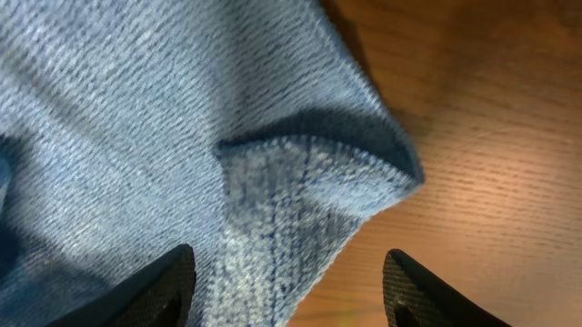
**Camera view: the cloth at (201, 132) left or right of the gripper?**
I'd say left.

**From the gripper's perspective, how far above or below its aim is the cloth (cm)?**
About 4.0 cm up.

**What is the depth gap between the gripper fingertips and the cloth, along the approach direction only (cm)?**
Roughly 2.0 cm ahead of the tips.

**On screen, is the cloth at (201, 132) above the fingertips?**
Yes.

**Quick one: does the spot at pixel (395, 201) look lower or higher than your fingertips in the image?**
In the image, the spot at pixel (395, 201) appears higher than the fingertips.

